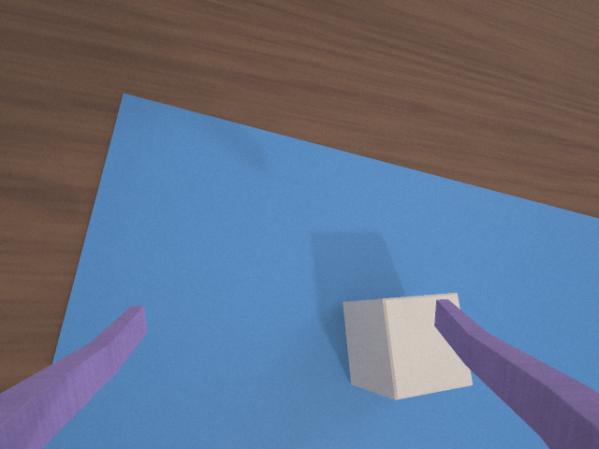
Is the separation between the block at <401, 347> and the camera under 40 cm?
Yes.
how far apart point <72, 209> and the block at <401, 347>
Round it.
Roughly 18 cm.
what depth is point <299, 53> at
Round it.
Roughly 26 cm.
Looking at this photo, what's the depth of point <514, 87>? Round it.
Roughly 33 cm.
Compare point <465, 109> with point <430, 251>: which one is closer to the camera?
Point <430, 251>.
